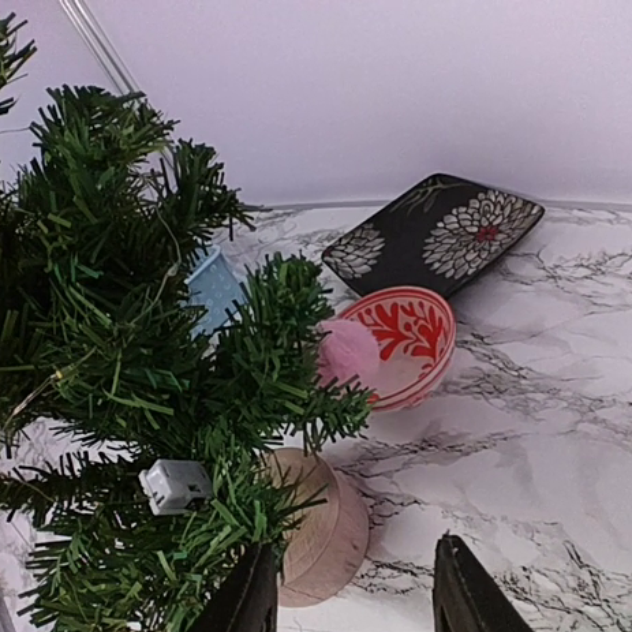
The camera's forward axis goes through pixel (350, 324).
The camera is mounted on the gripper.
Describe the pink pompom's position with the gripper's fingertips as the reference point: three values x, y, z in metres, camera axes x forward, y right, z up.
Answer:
[0.192, 0.000, 0.037]
